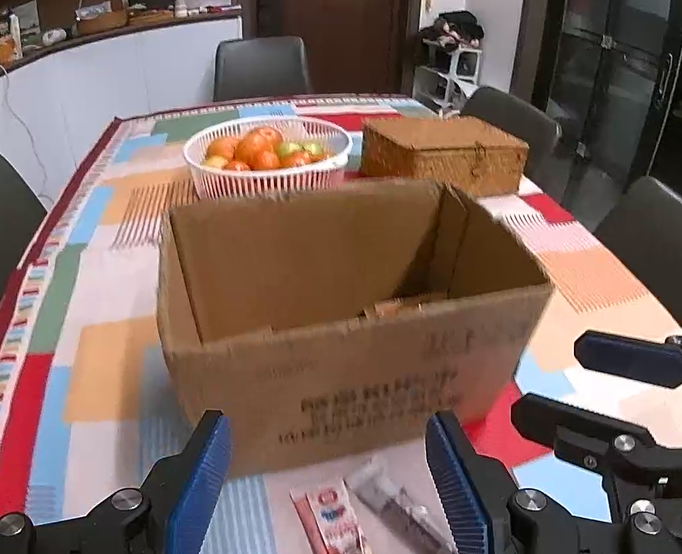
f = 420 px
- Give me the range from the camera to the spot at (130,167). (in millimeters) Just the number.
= 733
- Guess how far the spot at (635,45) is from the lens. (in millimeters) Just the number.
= 1126
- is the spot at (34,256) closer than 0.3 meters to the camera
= No
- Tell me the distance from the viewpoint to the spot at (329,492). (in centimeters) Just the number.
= 27.1
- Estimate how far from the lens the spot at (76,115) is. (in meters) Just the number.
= 1.623
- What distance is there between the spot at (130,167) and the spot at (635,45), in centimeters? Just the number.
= 171.6
